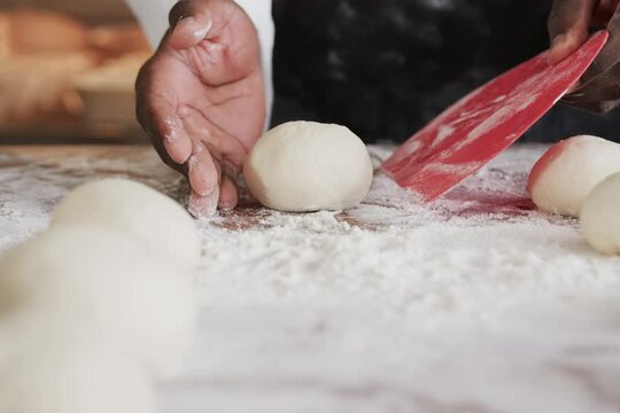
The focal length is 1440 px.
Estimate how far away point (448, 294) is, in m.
0.779
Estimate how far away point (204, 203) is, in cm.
93.7
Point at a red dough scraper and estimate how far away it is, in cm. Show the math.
Position in the image: (487, 123)
Edge pixels: (397, 182), (606, 38)
Span in the image = √((606 - 397)² + (182 - 38)²) = 254 px
True span ≈ 16.8 cm
Depth = focal length × true span / span in the image = 1440 × 16.8 / 254 = 95.2 cm
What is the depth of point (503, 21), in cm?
115.7
